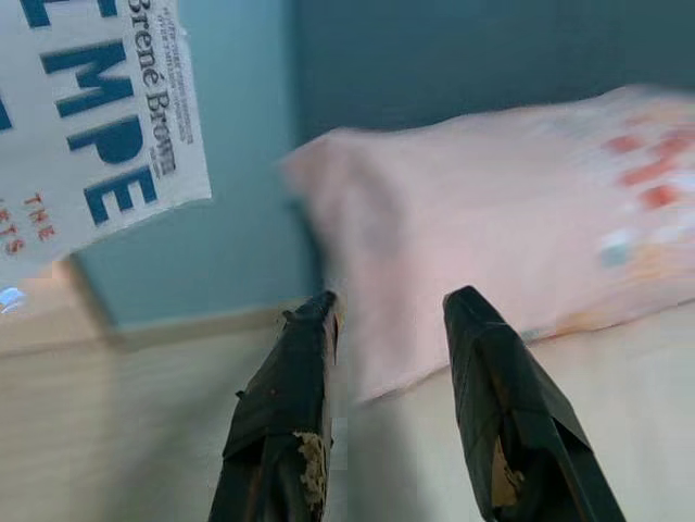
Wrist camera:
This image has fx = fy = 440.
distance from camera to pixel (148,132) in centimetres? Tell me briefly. Roughly 22.1 cm from the viewpoint.
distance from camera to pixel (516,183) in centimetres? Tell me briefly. Roughly 43.6 cm from the viewpoint.
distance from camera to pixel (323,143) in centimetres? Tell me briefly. Roughly 53.1 cm from the viewpoint.
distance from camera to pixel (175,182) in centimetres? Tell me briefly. Roughly 23.9 cm from the viewpoint.
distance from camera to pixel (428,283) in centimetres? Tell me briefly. Roughly 38.4 cm from the viewpoint.
